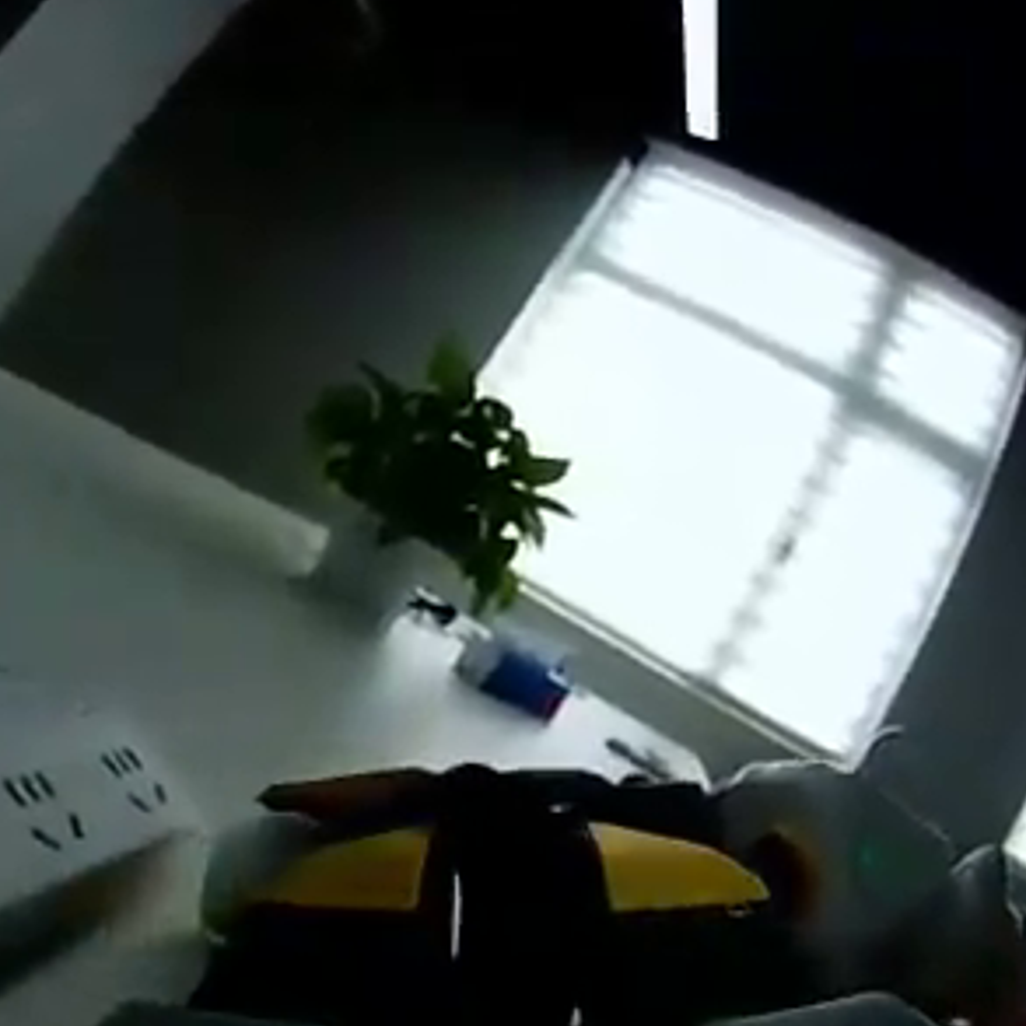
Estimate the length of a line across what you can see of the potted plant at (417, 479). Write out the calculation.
Physical size: about 30.5 cm
Edges: (333, 484), (560, 473)
Size in the image = sqrt((560 - 333)^2 + (484 - 473)^2) = 227 px
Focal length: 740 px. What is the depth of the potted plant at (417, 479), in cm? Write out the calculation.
Depth = focal length * physical size / size in the image = 740 * 30.5 / 227 = 99.4 cm
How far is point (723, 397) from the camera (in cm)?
238.1
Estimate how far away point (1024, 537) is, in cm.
192.0
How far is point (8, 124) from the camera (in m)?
2.038
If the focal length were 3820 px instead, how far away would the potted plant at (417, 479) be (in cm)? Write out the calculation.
Depth = focal length * physical size / size in the image = 3820 * 30.5 / 227 = 513.3 cm
